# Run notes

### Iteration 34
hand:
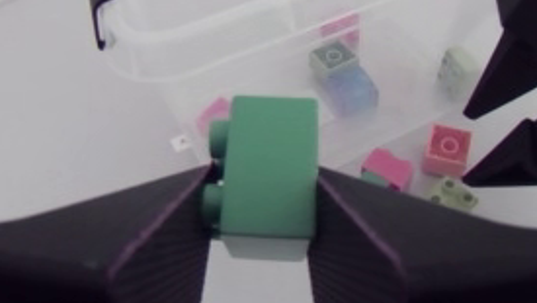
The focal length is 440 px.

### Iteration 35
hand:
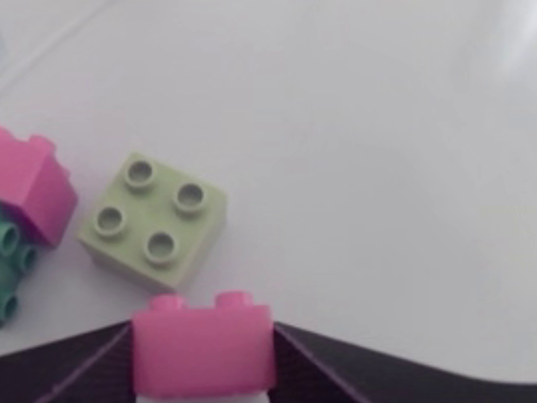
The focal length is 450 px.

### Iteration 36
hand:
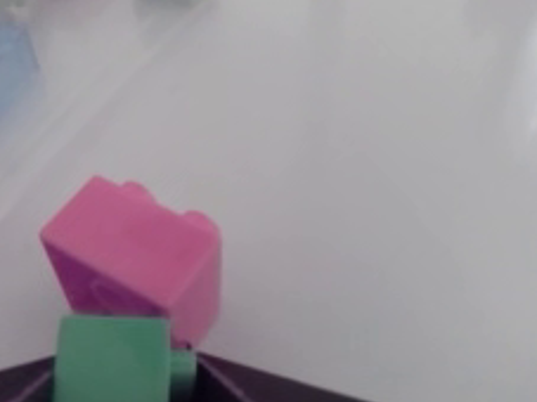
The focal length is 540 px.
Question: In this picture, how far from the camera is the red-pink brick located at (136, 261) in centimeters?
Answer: 9.5cm.

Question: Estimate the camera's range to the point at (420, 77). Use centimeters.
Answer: 19.2cm.

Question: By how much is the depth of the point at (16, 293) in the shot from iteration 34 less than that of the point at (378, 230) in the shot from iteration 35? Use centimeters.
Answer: 10.5cm.

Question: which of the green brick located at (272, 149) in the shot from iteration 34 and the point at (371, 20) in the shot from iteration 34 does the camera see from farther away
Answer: The point at (371, 20) in the shot from iteration 34.

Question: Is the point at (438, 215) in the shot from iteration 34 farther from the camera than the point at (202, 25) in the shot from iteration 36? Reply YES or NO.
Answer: NO.

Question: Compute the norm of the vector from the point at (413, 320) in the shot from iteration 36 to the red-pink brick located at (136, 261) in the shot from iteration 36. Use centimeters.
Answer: 7.2cm.

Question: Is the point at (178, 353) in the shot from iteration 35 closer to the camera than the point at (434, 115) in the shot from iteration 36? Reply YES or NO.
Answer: YES.

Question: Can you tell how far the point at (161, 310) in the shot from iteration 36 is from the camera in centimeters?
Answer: 9.1cm.

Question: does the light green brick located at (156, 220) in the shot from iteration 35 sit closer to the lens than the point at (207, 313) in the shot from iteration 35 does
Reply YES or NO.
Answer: NO.

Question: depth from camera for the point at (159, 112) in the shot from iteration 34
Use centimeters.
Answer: 37.8cm.

